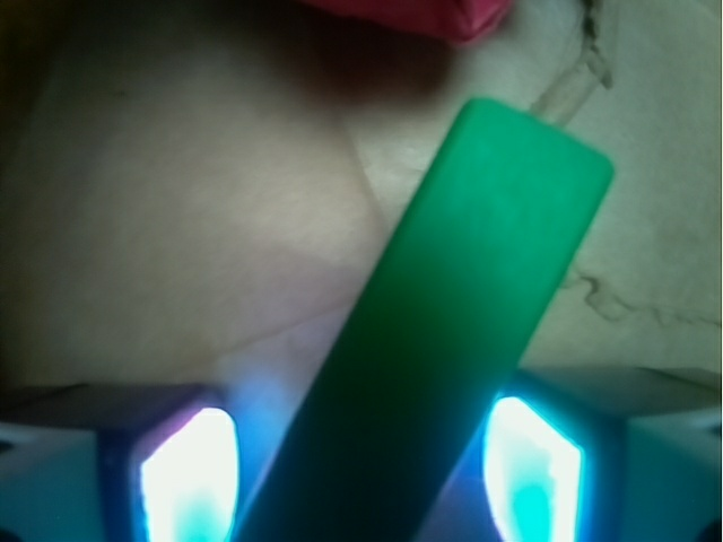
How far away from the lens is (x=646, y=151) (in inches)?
3.42

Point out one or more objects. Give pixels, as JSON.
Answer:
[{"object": "green block", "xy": [496, 260]}]

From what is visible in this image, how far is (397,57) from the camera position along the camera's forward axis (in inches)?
3.53

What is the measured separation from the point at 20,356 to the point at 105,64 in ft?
0.269

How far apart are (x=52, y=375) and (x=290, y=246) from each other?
7.3 cm

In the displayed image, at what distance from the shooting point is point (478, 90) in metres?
0.089

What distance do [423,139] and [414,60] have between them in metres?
0.020

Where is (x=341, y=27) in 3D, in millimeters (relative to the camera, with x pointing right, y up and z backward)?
(0, 62, -90)

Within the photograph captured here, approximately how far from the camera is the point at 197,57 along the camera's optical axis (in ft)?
0.303

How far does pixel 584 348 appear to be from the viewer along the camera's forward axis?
88 millimetres

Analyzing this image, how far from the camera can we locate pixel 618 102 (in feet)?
0.286

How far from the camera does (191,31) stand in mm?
92

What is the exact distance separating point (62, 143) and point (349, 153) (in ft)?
0.252

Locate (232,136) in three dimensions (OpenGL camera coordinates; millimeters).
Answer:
(-28, 35, -92)

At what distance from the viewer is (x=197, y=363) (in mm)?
93
